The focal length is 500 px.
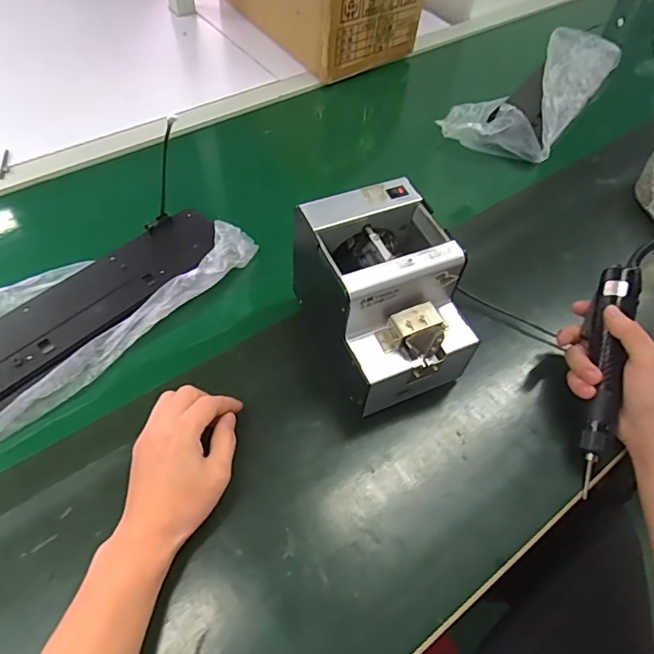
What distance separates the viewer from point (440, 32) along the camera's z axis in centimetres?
106.8

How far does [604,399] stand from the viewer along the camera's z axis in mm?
495

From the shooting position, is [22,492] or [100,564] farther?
[22,492]

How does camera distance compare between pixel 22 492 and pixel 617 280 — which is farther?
pixel 617 280

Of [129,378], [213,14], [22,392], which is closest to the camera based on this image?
[22,392]

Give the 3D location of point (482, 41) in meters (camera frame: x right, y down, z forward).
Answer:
(0.315, -0.579, 1.019)

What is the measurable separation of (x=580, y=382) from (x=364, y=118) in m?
0.706

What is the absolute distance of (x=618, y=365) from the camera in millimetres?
496

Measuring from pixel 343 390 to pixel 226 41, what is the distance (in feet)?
2.548

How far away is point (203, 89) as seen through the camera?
0.918m

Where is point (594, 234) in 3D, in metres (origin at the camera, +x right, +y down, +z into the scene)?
(0.381, -0.132, 0.716)

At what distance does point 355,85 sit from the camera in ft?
3.137

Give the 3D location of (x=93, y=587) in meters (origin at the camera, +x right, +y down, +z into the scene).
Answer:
(-0.173, 0.193, 0.372)

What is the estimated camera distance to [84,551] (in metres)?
0.441

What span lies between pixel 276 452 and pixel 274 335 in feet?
0.444

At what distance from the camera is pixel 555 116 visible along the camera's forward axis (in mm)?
830

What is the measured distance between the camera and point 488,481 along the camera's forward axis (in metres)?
0.494

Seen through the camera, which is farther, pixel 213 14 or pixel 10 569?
pixel 213 14

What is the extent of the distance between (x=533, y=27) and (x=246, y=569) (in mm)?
1003

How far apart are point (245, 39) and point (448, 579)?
3.148 feet

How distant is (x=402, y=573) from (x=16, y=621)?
32.2cm

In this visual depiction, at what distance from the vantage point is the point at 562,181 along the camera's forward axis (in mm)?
737

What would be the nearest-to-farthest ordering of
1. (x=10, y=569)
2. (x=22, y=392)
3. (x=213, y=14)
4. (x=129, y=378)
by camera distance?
1. (x=10, y=569)
2. (x=22, y=392)
3. (x=129, y=378)
4. (x=213, y=14)
